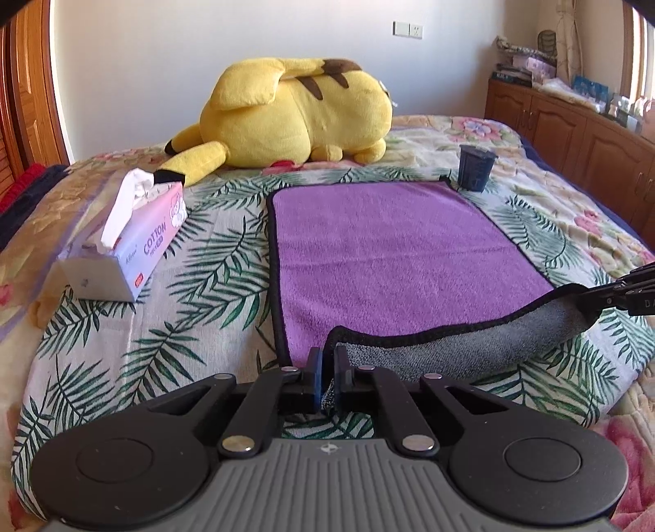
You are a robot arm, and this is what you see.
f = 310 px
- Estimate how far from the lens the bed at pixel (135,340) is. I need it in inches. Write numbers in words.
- Eight inches.
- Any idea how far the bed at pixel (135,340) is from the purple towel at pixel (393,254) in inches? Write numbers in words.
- Ten inches.
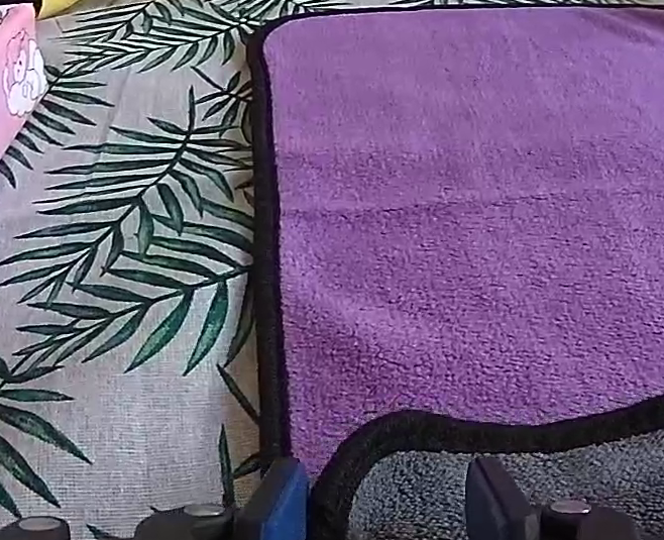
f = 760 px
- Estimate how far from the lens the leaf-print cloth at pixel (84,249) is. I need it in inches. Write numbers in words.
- Eleven inches.
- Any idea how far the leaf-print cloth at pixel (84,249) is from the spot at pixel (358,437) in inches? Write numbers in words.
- Six inches.
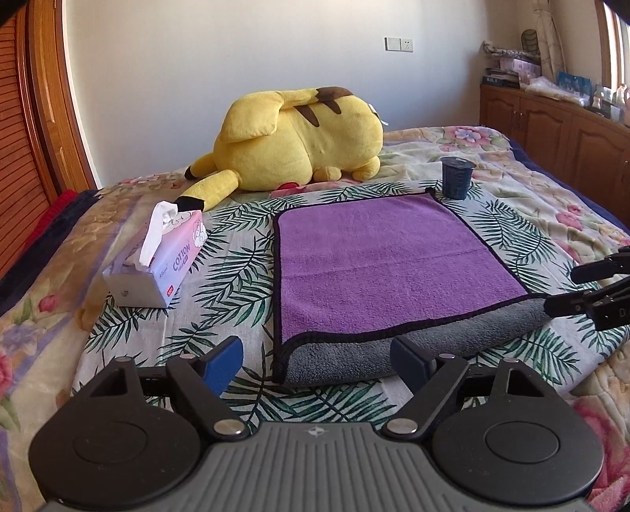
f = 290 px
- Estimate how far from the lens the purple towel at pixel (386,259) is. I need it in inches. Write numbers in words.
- Fourteen inches.
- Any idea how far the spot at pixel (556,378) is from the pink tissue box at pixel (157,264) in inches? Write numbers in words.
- Seventeen inches.
